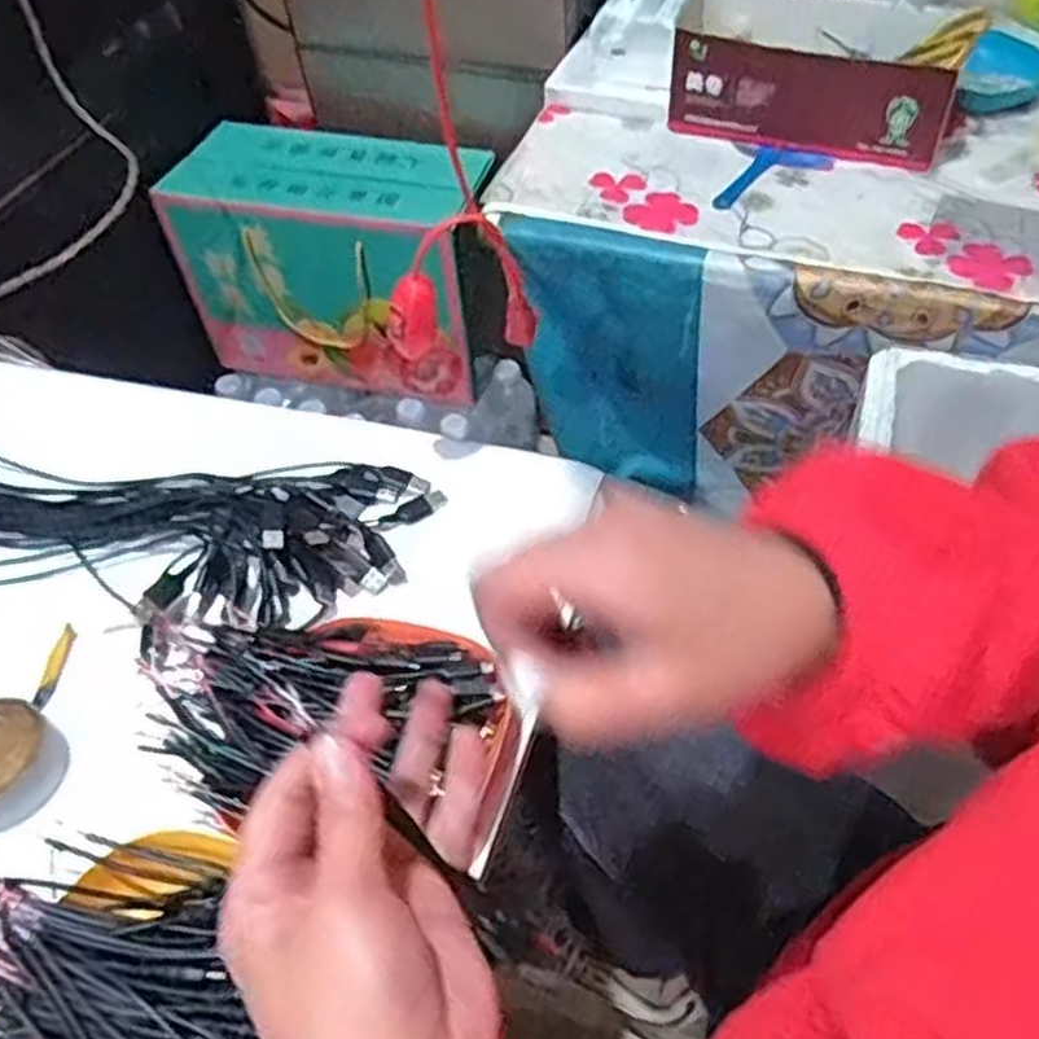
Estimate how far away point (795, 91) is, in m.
0.83
